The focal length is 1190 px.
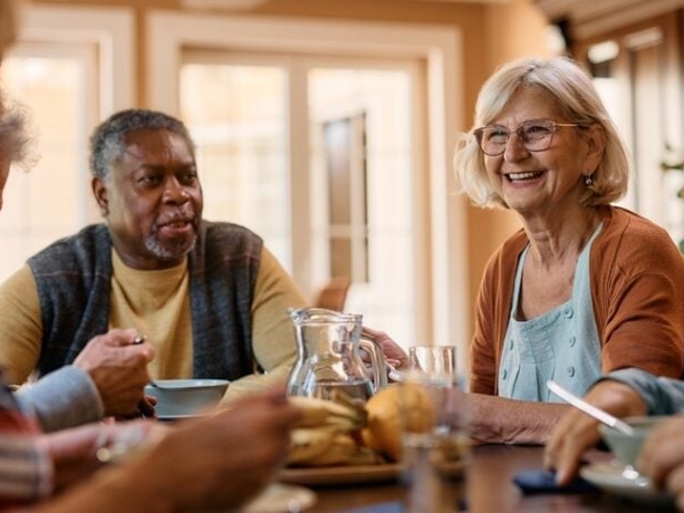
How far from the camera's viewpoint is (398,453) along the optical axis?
4.52ft

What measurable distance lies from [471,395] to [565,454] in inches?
20.1

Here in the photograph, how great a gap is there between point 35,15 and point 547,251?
4.33 metres

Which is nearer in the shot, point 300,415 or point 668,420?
point 300,415

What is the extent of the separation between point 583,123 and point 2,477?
5.42 feet

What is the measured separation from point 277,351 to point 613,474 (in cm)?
151

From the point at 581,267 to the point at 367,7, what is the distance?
15.2 feet

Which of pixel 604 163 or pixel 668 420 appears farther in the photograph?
pixel 604 163

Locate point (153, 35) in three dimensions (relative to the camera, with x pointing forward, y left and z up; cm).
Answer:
(619, 98, 115)

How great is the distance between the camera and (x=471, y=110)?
22.2 feet

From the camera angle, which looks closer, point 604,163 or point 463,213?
point 604,163

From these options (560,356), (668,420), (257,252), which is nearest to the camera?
(668,420)

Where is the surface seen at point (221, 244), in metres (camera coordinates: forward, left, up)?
(2.85, 0.29, 0.03)

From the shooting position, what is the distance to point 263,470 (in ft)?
3.00

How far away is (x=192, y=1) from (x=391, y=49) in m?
1.16

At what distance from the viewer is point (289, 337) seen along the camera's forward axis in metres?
2.66

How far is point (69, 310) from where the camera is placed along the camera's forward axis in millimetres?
2661

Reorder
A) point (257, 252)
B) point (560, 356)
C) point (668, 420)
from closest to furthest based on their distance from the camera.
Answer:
1. point (668, 420)
2. point (560, 356)
3. point (257, 252)

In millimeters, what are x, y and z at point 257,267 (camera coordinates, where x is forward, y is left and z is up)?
(2794, 199, -25)

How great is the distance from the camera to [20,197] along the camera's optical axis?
6.26m

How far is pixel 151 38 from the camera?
6.19 meters

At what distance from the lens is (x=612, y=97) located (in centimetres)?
600

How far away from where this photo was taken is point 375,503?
120cm
